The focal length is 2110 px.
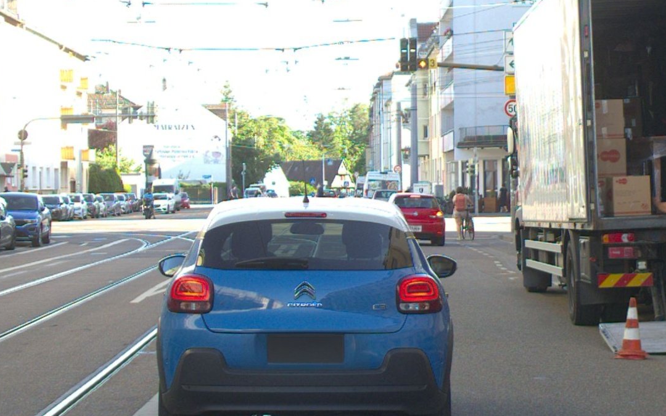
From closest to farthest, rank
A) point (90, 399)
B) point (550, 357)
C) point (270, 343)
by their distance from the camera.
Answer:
point (270, 343)
point (90, 399)
point (550, 357)

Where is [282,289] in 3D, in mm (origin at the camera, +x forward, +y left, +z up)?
(11457, 276, -439)

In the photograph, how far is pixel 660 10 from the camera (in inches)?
1140

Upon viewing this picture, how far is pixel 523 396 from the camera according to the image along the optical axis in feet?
51.5

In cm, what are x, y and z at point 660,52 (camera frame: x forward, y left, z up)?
(2949, -457, 217)

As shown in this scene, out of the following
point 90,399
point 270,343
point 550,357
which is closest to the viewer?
point 270,343

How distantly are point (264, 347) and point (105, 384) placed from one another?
5.58 m

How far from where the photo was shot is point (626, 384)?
663 inches

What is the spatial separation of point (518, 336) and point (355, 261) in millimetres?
10687

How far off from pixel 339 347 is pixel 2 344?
9688mm

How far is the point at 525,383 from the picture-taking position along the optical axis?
17119 millimetres

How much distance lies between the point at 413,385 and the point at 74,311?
15.0 meters

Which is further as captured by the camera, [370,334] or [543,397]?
[543,397]

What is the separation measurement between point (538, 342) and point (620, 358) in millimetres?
2072

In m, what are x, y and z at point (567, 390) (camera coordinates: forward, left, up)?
(16.35, -1.81, -1.40)

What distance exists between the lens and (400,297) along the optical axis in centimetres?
1152

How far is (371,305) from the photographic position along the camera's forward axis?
11477mm

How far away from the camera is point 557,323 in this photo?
2435 cm

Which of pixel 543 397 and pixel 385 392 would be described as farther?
pixel 543 397

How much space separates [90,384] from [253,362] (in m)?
5.44

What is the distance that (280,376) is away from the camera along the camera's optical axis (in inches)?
448

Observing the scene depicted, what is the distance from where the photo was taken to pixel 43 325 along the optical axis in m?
23.7
